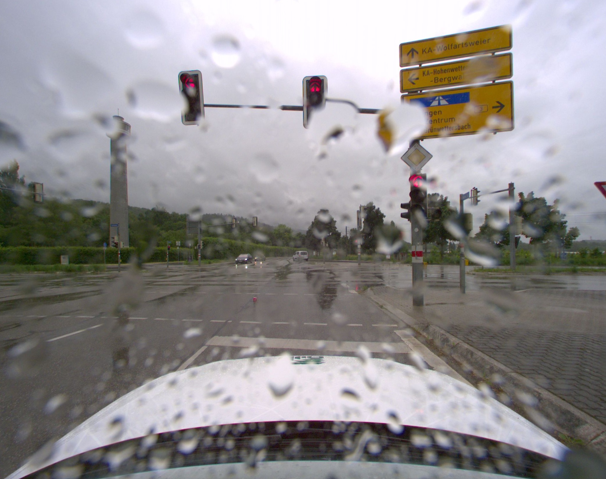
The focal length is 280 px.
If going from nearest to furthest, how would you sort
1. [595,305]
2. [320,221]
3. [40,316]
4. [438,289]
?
[40,316], [595,305], [438,289], [320,221]

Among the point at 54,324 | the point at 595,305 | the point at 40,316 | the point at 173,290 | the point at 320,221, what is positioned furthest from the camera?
the point at 320,221

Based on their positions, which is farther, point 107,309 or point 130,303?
point 130,303

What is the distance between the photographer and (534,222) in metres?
35.1

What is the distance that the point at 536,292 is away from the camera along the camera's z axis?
9794mm

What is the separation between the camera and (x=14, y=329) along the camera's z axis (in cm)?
564

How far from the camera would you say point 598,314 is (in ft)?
21.9

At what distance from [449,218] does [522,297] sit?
30.4 m

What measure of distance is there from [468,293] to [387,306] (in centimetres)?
406

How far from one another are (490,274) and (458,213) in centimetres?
2439

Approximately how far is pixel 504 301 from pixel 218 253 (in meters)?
47.0

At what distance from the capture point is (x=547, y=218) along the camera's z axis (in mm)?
34452

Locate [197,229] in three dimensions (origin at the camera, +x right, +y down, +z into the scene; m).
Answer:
(-14.73, -1.40, 38.98)

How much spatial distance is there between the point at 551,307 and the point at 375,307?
436 cm

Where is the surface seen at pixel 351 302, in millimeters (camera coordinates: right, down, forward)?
(1410, 1849, 8371)

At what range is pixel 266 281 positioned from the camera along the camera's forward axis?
46.1 feet

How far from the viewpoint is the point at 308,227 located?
65.4 meters

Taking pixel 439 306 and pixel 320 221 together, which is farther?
pixel 320 221

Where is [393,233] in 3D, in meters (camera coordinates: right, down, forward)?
(2.45, -0.16, 7.81)

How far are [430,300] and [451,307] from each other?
0.62 m

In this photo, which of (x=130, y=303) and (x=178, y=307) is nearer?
(x=178, y=307)

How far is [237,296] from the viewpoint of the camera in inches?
371

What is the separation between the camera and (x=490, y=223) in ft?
170
